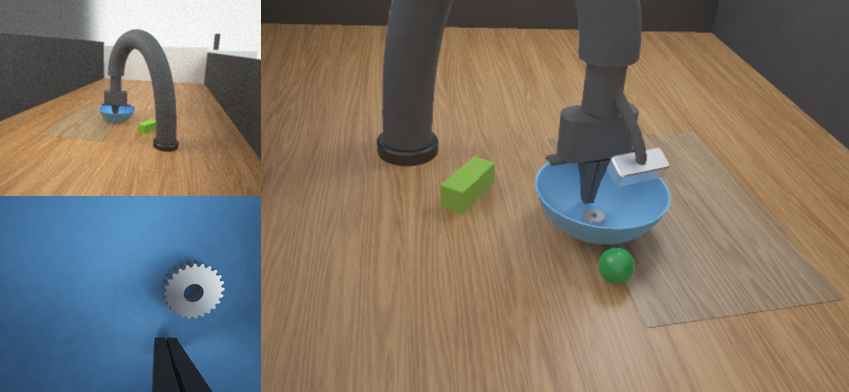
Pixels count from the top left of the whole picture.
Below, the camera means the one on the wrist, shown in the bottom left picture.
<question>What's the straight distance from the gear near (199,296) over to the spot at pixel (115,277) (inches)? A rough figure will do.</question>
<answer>2 inches</answer>
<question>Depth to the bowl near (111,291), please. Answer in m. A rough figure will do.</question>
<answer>0.10 meters</answer>
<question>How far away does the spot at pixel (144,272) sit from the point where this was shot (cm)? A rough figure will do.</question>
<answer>9 centimeters</answer>
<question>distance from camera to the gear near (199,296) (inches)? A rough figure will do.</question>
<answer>3 inches</answer>
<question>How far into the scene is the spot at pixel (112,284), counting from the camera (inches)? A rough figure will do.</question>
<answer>4 inches</answer>
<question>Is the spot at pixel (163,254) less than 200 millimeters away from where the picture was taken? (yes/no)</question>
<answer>yes</answer>
